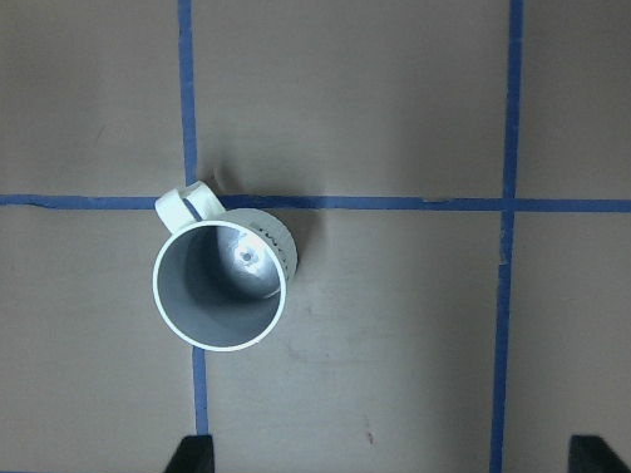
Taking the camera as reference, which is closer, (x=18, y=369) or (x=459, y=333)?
(x=459, y=333)

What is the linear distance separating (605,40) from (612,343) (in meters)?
0.229

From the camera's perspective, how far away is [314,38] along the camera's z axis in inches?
16.85

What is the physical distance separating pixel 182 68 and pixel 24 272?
0.206m

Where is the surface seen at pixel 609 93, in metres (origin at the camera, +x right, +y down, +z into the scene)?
(0.215, -0.105, 0.418)

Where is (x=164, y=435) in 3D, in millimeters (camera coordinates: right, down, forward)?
(-124, 165, 487)

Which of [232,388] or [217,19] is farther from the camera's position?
[232,388]

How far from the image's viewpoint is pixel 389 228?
446 millimetres

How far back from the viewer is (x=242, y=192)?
0.450 m

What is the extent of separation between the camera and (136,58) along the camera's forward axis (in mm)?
440

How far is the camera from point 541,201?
0.433 metres

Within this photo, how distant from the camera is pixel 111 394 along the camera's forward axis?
485 mm

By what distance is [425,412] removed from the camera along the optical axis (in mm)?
467

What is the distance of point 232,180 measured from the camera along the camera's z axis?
0.450 meters

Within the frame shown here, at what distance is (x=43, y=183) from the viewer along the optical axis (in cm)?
46.0

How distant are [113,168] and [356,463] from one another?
12.05 inches

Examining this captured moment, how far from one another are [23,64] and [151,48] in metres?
0.098

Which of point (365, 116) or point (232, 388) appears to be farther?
point (232, 388)

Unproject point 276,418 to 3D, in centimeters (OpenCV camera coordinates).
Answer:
(-3.2, 14.9, 47.8)

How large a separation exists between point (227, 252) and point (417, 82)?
0.194m

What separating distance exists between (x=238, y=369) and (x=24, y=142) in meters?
0.242
